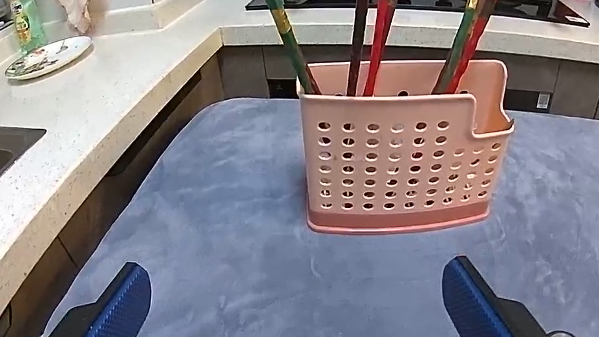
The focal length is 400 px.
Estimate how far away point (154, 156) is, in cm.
55.2
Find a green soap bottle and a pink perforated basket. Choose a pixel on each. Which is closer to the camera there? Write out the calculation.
Green soap bottle: pixel (22, 1), depth: about 74.5 cm
Pink perforated basket: pixel (398, 160), depth: about 32.1 cm
Comparison: 32.1 < 74.5
Answer: pink perforated basket
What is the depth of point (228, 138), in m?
0.521
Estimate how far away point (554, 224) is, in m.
0.348
